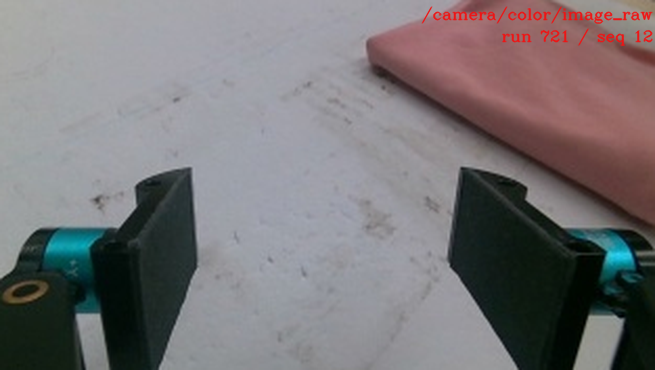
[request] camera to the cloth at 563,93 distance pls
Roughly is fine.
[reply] approx. 260 mm
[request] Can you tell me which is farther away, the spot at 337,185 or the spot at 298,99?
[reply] the spot at 298,99
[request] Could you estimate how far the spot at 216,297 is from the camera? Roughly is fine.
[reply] approx. 160 mm
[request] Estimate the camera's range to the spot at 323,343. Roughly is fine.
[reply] approx. 157 mm
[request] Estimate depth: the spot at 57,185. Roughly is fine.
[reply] approx. 179 mm
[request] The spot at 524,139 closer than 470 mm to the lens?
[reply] yes
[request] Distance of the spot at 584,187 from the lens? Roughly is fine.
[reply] approx. 249 mm
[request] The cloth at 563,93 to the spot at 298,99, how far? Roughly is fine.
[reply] approx. 145 mm
